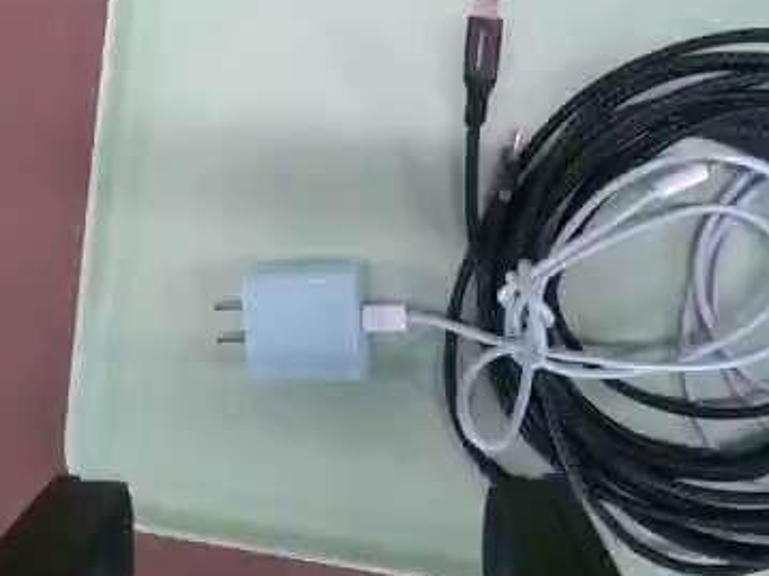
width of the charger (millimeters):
47
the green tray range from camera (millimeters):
314
